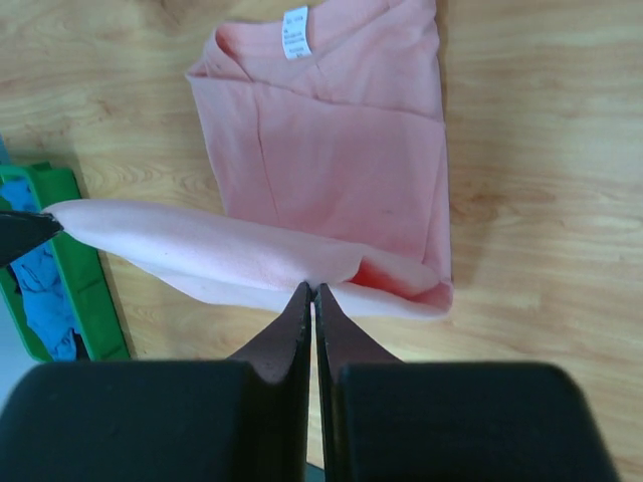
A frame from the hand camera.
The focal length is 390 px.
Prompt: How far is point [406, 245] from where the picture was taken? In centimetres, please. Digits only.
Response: 31.6

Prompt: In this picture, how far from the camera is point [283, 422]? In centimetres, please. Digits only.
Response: 5.4

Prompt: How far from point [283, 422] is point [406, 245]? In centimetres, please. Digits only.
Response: 27.4

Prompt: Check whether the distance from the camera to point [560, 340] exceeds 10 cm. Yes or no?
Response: yes

